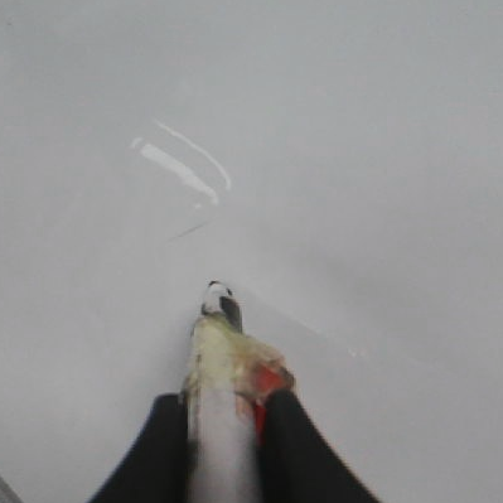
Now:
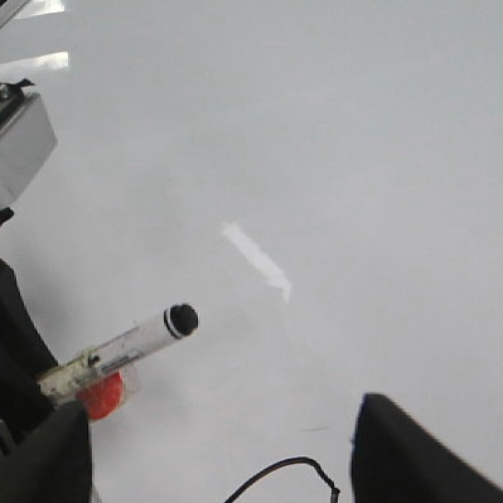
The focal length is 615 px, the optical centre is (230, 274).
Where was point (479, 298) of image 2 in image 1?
out of view
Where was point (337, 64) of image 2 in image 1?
out of view
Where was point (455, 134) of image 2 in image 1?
out of view
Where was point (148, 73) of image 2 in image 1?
out of view
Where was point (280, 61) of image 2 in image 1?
out of view
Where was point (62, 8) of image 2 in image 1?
out of view
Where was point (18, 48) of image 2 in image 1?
out of view
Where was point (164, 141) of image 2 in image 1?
out of view
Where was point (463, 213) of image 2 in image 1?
out of view
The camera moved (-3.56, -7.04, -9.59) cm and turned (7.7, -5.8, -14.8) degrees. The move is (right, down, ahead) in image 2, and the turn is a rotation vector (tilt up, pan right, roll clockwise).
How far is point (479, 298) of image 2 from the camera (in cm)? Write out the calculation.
Same point in image 1: out of view, so can't triangulate
Depth ≈ 29.9 cm
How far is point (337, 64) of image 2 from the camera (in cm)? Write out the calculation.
Same point in image 1: out of view, so can't triangulate
Depth ≈ 37.2 cm
